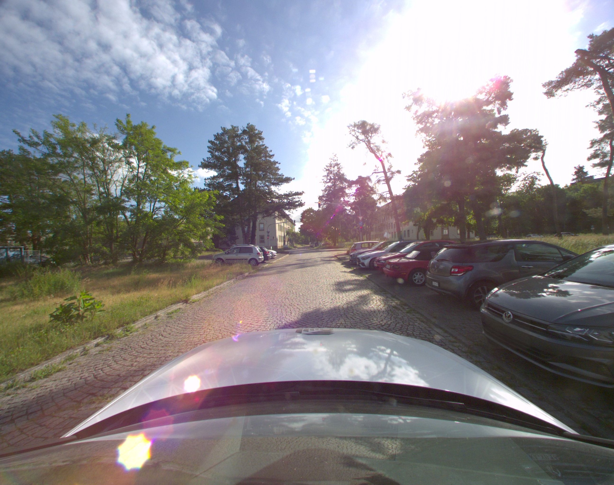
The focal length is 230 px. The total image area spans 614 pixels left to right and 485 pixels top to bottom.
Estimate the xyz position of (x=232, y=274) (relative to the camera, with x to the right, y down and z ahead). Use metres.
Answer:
(-3.83, 1.58, 11.10)

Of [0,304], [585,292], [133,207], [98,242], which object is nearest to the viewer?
[585,292]

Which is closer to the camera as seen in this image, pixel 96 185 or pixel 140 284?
pixel 140 284

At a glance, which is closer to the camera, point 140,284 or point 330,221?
point 140,284

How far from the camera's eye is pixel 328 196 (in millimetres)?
58103

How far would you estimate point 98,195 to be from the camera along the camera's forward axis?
574 inches

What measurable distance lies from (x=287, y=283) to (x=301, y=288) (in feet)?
3.71

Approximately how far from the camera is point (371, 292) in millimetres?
6955

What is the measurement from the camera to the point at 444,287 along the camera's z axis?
5.26m

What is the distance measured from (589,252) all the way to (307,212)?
7290 cm

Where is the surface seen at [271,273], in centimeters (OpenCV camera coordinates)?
(-207, 169, 1199)

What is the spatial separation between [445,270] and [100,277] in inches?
581

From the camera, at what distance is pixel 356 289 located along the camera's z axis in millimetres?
7384

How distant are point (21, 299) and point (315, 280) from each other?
30.7 feet

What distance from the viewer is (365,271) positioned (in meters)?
11.9

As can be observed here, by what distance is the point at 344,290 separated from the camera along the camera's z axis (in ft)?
24.1

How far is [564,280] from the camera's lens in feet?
9.73

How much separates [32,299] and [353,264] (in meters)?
14.2

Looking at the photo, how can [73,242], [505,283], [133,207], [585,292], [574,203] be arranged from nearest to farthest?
[585,292] < [505,283] < [133,207] < [73,242] < [574,203]

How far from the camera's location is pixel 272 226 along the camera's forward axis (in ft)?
217

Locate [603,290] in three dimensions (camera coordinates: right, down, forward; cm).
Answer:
(315, 53, 248)

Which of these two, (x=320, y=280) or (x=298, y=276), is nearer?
(x=320, y=280)

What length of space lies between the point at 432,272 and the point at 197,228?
15660mm
